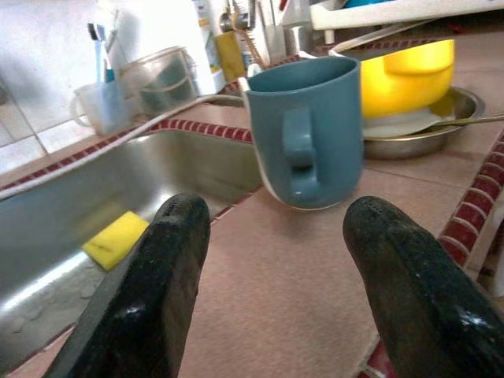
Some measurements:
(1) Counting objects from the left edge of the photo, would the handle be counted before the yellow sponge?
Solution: no
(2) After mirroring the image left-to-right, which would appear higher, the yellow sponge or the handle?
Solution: the handle
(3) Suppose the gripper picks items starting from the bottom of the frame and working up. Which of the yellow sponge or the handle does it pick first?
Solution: the yellow sponge
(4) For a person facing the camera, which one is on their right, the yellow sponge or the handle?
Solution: the yellow sponge
